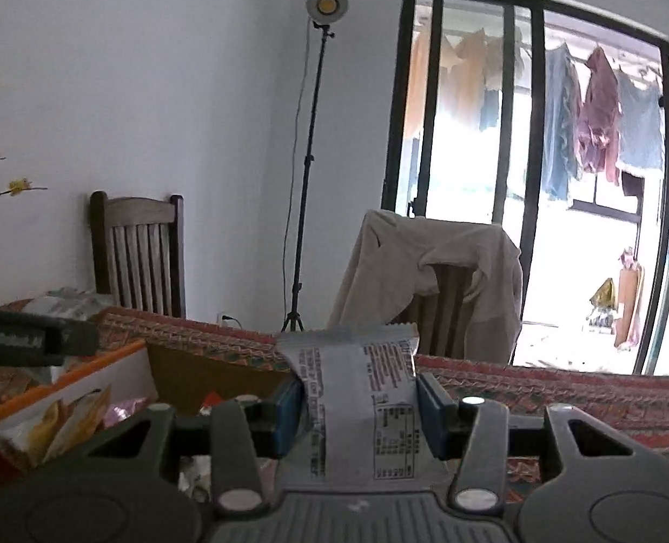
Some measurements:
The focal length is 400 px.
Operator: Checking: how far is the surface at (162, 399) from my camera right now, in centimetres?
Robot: The camera is 39.5cm from the surface at (162, 399).
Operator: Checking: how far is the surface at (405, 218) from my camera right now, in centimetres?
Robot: The camera is 119.4cm from the surface at (405, 218).
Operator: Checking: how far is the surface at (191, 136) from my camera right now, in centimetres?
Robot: The camera is 125.7cm from the surface at (191, 136).
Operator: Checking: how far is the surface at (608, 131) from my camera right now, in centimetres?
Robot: The camera is 221.3cm from the surface at (608, 131).
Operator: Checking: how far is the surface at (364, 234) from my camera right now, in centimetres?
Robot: The camera is 120.4cm from the surface at (364, 234).
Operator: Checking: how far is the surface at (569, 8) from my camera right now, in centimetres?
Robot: The camera is 164.0cm from the surface at (569, 8).
